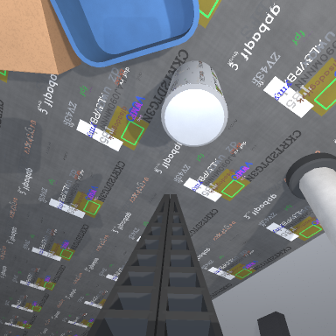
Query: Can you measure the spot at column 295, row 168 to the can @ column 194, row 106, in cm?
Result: 25.0cm
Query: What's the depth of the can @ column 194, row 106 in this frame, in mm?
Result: 207mm
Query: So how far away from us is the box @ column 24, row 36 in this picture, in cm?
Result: 24.0cm
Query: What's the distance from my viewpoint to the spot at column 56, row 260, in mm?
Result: 621mm
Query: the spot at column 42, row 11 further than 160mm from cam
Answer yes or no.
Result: yes
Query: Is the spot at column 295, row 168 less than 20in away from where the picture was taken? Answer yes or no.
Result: yes
